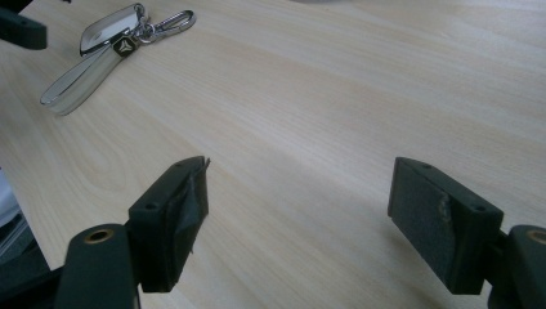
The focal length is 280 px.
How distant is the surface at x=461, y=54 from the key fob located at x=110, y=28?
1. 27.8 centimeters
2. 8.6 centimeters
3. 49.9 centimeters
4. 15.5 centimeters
1

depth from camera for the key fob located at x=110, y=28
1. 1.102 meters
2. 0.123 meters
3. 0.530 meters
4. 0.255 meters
4

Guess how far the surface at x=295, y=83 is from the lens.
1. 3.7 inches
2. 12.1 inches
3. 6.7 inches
3

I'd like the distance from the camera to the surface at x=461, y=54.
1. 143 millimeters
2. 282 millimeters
1

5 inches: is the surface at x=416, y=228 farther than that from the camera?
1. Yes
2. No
2

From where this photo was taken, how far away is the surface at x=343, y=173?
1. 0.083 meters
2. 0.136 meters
2

